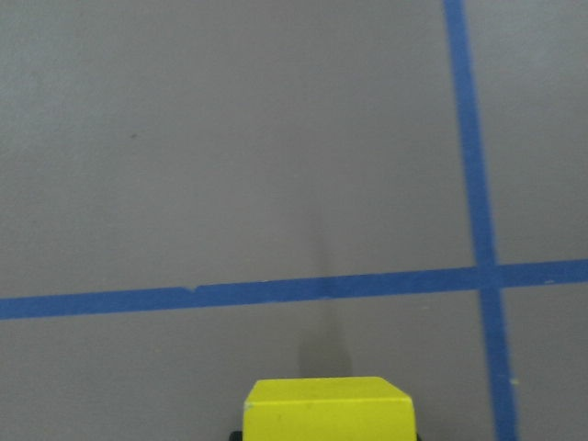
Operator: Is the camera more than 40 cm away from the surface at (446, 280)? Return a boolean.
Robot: false
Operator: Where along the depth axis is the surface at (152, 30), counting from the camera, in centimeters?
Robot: 22.5 cm
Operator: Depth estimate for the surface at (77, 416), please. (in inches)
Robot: 7.5 in
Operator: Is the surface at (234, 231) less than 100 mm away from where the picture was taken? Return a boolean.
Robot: false
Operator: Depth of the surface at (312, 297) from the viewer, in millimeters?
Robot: 191 mm
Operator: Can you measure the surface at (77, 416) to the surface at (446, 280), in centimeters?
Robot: 17.5 cm
